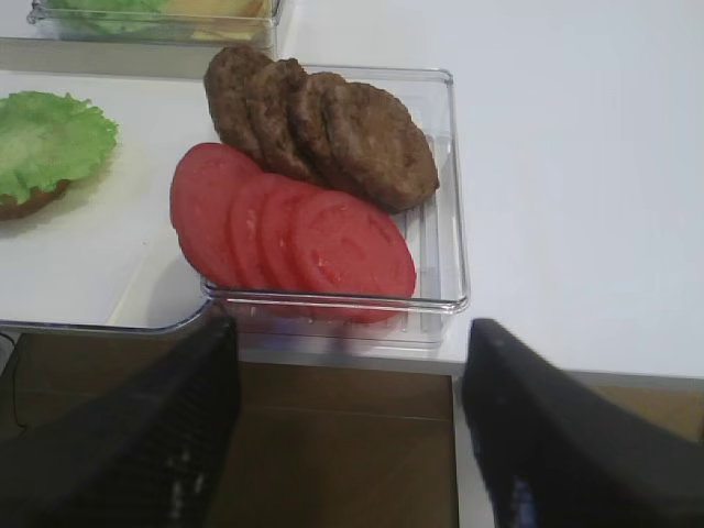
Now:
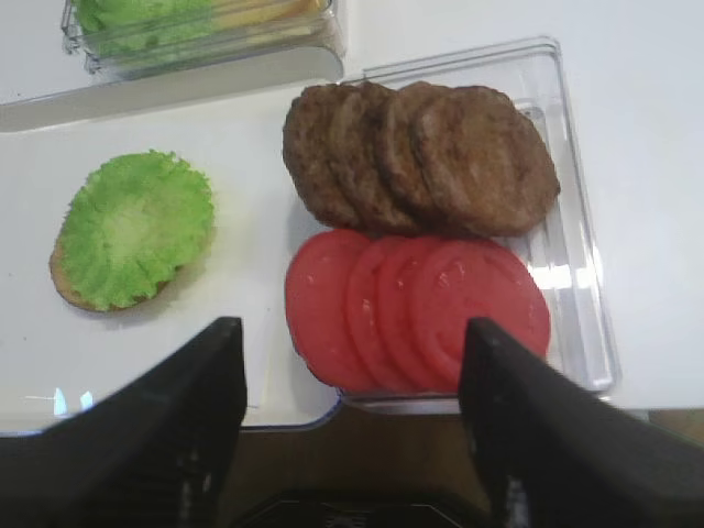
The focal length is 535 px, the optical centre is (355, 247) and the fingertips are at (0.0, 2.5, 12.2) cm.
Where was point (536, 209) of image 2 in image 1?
[417, 189]
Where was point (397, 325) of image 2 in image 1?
[277, 236]
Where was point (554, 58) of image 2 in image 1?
[448, 86]
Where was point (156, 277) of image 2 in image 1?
[33, 184]
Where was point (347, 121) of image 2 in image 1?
[269, 72]
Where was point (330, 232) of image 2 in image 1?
[229, 148]
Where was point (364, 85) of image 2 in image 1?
[290, 59]
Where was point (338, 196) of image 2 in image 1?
[247, 126]
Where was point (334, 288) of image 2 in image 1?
[222, 191]
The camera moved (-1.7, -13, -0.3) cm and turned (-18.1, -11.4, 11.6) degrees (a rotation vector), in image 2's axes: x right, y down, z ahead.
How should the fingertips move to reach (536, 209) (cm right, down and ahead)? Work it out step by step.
Same point in image 1: (417, 189)
Lens distortion: small
Without the rotation = (417, 189) rotated by (18.1, 11.4, -11.6) degrees = (507, -26)
Disparity in y = -26 − 209 = -235 px
Pixels from centre = -26 − 247 = -273 px
Depth = (focal length × move down − pixels from centre × move ahead) / disparity = (535 × (-13) − (-273) × (-0.3)) / (-235) = (-6955 − 81.9) / (-235) = -7036.9 / (-235) = 29.9 cm
Right of the camera = (x − centre x) × depth / focal length = (536 − 355) × 29.9 / 535 = 10.1 cm
Down from the camera = (y − centre y) × depth / focal length = (209 − 247) × 29.9 / 535 = -2.1 cm
Offset = (right, down, depth) − fingertips = (10.1, -2.1, 29.9) − (0.0, 2.5, 12.2) = (10.1, -4.6, 17.7) cm
Between the fingers? no
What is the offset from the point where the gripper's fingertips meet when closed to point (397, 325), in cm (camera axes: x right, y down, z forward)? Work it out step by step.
Same point in image 1: (277, 236)
Lens distortion: small
Without the rotation = (277, 236) rotated by (18.1, 11.4, -11.6) degrees = (364, 68)
Disparity in y = 68 − 325 = -257 px
Pixels from centre = 68 − 247 = -179 px
Depth = (focal length × move down − pixels from centre × move ahead) / disparity = (535 × (-13) − (-179) × (-0.3)) / (-257) = (-6955 − 53.7) / (-257) = -7008.7 / (-257) = 27.3 cm
Right of the camera = (x − centre x) × depth / focal length = (397 − 355) × 27.3 / 535 = 2.1 cm
Down from the camera = (y − centre y) × depth / focal length = (325 − 247) × 27.3 / 535 = 4.0 cm
Offset = (right, down, depth) − fingertips = (2.1, 4.0, 27.3) − (0.0, 2.5, 12.2) = (2.1, 1.5, 15.1) cm
Between the fingers? no
